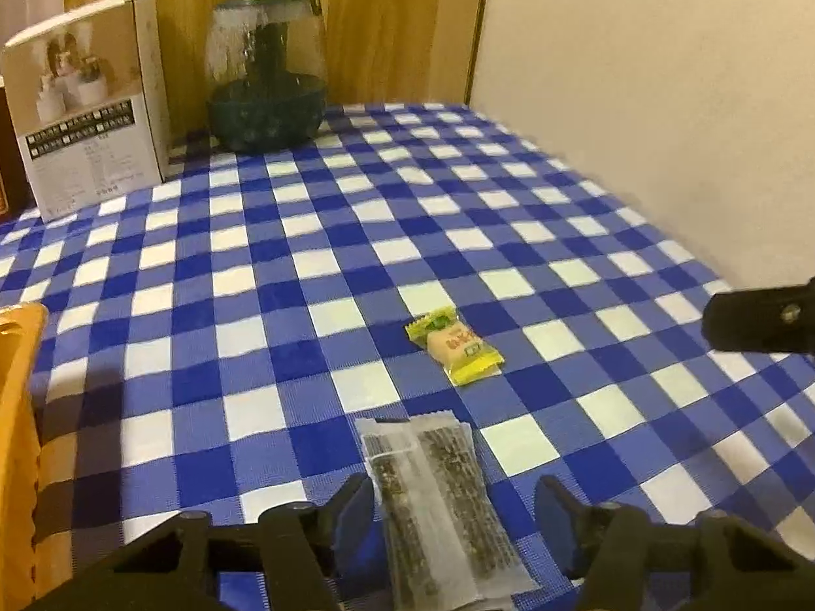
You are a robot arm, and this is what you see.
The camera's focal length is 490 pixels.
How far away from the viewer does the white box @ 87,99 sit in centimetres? 27.6
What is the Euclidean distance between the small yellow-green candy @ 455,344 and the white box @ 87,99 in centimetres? 37.7
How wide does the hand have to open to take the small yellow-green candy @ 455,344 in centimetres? 2.5
